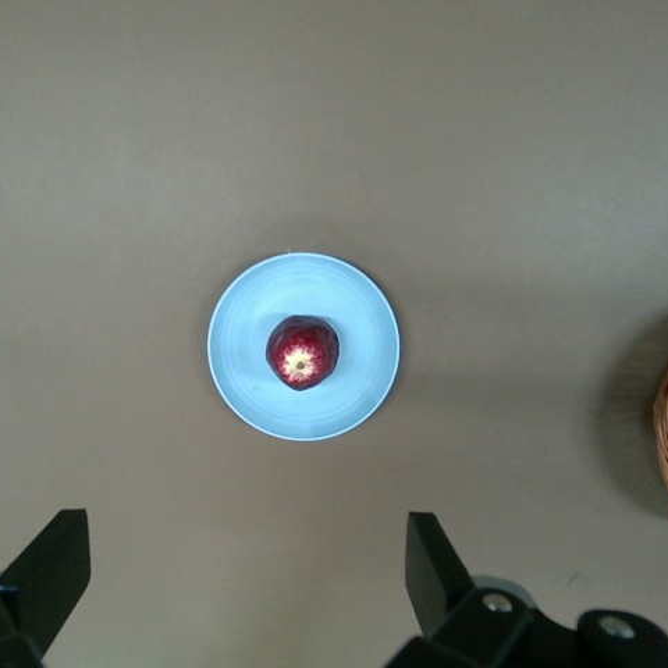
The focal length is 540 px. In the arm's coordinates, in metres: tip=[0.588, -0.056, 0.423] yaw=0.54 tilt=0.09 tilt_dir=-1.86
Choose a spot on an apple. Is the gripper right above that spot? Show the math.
Apple: pixel (302, 344)
Going straight down, the gripper lands at: (294, 353)
Gap right in the image ≈ 0.008 m
Gap up in the image ≈ 0.008 m
Image right, in the arm's axes = (cos(yaw), sin(yaw)) = (cos(0.54), sin(0.54)) = (0.858, 0.514)
Image up, in the arm's axes = (-sin(yaw), cos(yaw)) = (-0.514, 0.858)
Move = gap right × image right + gap up × image up = 0.008 × (0.858, 0.514) + 0.008 × (-0.514, 0.858) = (0.003, 0.011) m
Goal = tip + move = (0.588, -0.056) + (0.003, 0.011) = (0.591, -0.045) m
Distance to move = √(0.003² + 0.011²) = 0.011 m
Lined up (within 0.02 m)? 0.011 < 0.02, so yes
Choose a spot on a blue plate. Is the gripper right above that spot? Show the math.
Blue plate: pixel (294, 284)
Going straight down, the gripper lands at: (294, 353)
Gap right in the image ≈ -0.002 m
Gap up in the image ≈ 0.061 m
Image right, in the arm's axes = (cos(yaw), sin(yaw)) = (cos(0.54), sin(0.54)) = (0.858, 0.514)
Image up, in the arm's axes = (-sin(yaw), cos(yaw)) = (-0.514, 0.858)
Move = gap right × image right + gap up × image up = -0.002 × (0.858, 0.514) + 0.061 × (-0.514, 0.858) = (-0.033, 0.051) m
Goal = tip + move = (0.588, -0.056) + (-0.033, 0.051) = (0.555, -0.005) m
Distance to move = √((-0.033)² + 0.051²) = 0.061 m
Lined up (within 0.02 m)? 0.061 ≥ 0.02, so no
